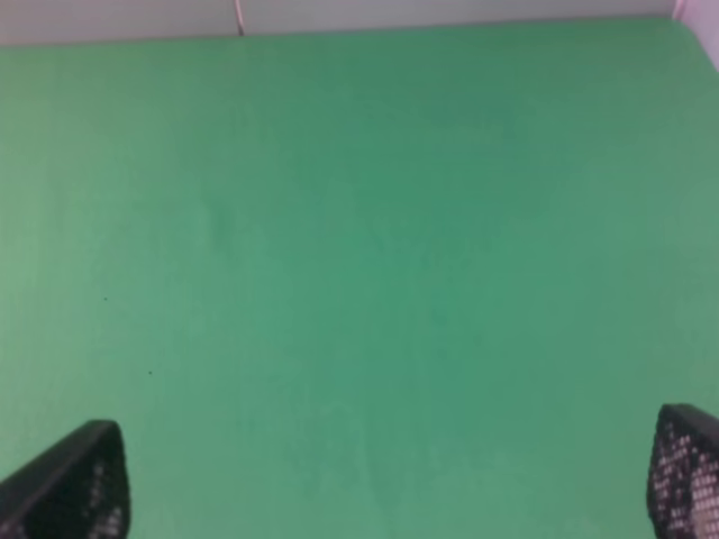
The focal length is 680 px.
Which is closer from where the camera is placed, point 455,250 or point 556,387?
point 556,387

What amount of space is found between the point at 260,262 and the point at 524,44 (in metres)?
0.353

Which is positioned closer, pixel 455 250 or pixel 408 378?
pixel 408 378

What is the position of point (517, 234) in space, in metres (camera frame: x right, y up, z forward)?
(0.113, 0.026, 0.497)

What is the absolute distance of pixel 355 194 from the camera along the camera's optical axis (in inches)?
20.54

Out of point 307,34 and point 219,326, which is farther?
point 307,34

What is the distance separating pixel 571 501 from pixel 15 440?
1.015 ft

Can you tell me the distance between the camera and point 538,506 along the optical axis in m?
0.369

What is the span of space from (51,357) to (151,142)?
8.16 inches

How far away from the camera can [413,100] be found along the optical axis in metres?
0.597

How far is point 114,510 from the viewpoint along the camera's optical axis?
0.349ft

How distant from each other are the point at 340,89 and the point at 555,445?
36.1 cm

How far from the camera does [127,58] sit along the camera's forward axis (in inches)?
24.85

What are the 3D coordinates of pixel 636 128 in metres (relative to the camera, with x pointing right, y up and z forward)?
(0.229, 0.118, 0.575)

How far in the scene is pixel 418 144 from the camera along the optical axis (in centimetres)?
56.0

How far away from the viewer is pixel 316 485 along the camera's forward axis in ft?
1.230

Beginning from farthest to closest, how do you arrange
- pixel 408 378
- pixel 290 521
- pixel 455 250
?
pixel 455 250, pixel 408 378, pixel 290 521

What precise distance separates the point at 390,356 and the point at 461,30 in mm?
382

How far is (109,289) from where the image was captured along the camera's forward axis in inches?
18.12

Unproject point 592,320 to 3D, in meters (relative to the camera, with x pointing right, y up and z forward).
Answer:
(0.150, -0.033, 0.448)

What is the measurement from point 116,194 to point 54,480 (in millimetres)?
457

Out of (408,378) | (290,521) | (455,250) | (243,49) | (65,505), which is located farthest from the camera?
(243,49)

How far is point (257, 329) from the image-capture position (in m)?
0.441
